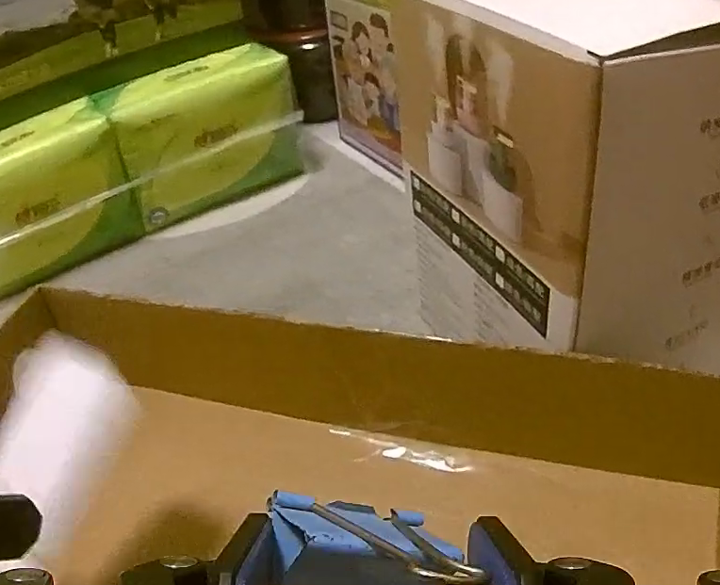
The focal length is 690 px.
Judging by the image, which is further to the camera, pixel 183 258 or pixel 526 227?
pixel 183 258

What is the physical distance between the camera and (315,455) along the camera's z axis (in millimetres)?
305

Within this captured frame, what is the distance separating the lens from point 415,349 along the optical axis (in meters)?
0.272

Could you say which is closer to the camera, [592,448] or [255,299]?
[592,448]

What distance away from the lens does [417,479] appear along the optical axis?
0.290 m

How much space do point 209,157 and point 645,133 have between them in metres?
0.328

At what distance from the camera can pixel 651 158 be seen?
0.213m

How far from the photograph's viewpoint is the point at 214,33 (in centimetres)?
48.8

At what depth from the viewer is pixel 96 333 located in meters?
0.331

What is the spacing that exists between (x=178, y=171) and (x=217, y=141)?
1.30 inches

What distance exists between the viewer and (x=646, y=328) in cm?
26.1

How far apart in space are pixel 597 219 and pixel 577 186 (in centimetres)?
1.4

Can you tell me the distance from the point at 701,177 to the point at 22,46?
418 millimetres

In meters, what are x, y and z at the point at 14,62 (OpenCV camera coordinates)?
(-0.234, -0.161, 0.423)

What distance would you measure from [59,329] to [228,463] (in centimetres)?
11.6

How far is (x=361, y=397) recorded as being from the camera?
0.298 meters

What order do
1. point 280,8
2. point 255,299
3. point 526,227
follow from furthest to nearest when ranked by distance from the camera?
point 280,8
point 255,299
point 526,227

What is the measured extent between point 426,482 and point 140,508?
0.126 meters

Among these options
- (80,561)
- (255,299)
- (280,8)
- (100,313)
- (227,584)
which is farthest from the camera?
(280,8)

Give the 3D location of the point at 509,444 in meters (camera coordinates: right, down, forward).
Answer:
(0.063, 0.063, 0.287)

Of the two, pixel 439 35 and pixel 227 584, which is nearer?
pixel 227 584

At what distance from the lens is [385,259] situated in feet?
1.396

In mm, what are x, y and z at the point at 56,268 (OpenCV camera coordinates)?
(-205, -19, 448)
